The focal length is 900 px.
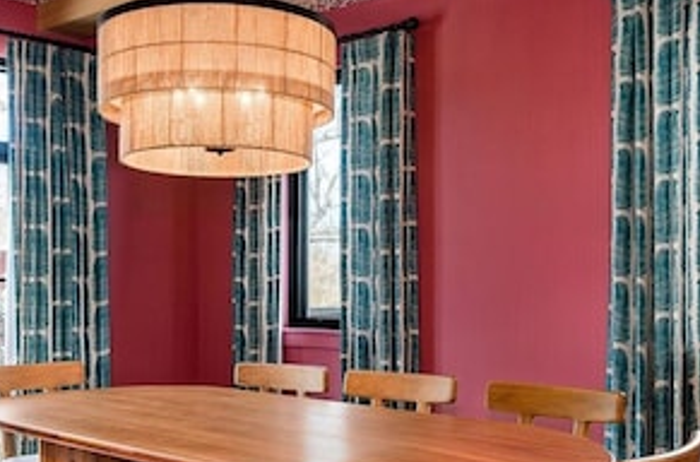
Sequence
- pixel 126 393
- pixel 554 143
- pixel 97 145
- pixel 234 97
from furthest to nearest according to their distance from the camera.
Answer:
pixel 97 145, pixel 554 143, pixel 126 393, pixel 234 97

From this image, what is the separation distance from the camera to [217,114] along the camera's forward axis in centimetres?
240

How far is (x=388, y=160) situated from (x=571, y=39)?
1010 millimetres

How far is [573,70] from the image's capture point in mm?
4034

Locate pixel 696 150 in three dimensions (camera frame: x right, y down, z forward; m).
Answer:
(1.36, -0.31, 3.64)

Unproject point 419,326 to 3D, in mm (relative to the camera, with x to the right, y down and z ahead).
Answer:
(341, 474, 4429)

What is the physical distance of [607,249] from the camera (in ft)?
12.7

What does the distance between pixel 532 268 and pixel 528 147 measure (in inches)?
21.5

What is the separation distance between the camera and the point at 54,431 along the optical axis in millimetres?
2457

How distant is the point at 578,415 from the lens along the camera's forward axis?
277 centimetres

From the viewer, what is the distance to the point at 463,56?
173 inches

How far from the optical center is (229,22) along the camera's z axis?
89.9 inches

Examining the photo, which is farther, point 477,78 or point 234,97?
point 477,78

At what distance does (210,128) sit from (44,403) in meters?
1.24

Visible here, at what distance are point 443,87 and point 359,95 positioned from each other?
1.47ft

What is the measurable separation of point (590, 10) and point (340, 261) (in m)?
1.70

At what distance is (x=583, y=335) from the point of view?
155 inches

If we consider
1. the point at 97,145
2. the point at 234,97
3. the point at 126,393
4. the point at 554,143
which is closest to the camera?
the point at 234,97

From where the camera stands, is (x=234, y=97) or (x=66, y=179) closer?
(x=234, y=97)

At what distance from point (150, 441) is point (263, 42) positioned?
3.51 ft

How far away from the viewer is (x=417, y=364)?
172 inches

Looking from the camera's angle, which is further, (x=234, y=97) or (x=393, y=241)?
(x=393, y=241)

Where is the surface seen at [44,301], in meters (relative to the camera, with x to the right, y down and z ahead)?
(-1.58, 0.37, 4.54)
